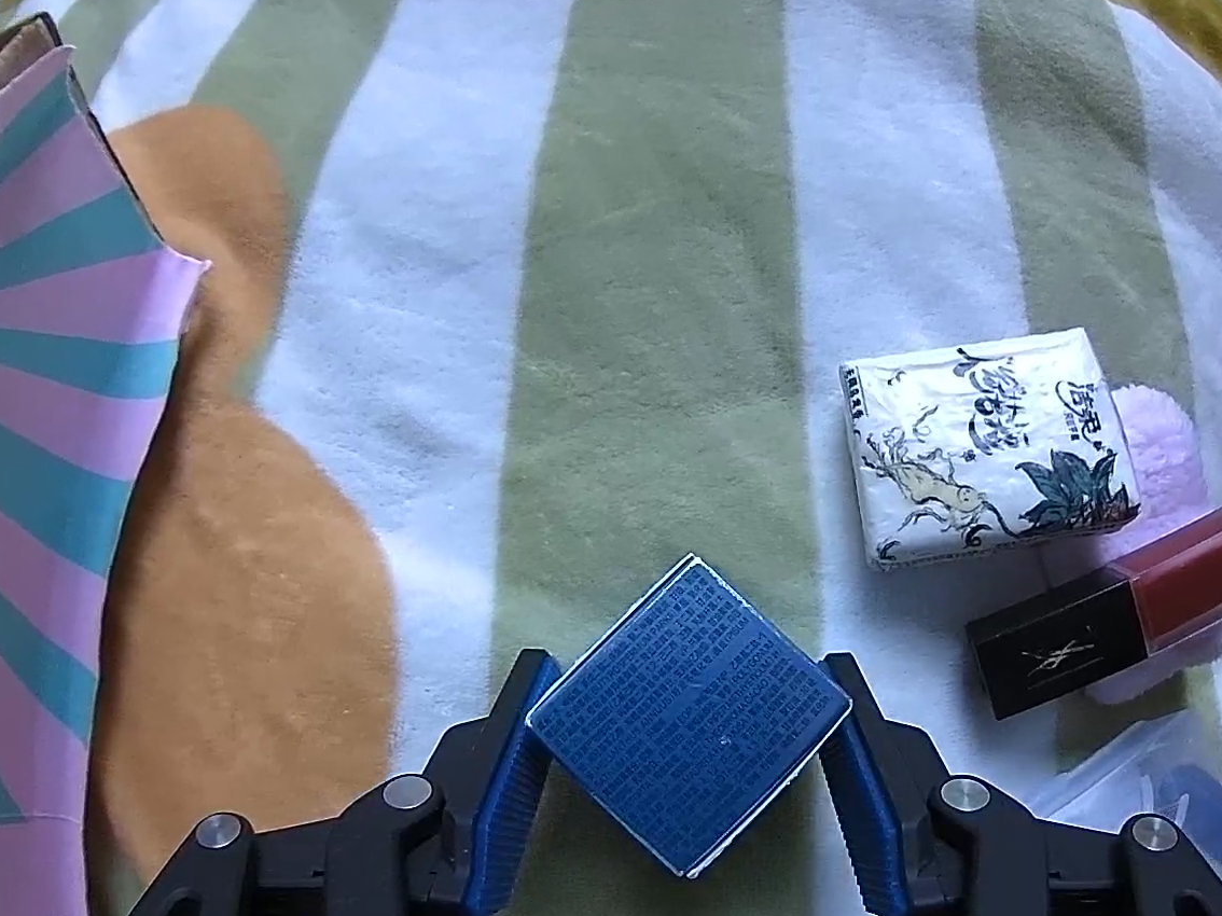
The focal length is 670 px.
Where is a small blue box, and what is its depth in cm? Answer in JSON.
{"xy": [690, 715], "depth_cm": 9.5}
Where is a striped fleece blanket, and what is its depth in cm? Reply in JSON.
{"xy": [553, 165], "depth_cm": 14.2}
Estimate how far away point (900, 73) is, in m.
0.15
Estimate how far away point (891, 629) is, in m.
0.13
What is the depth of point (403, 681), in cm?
12.5
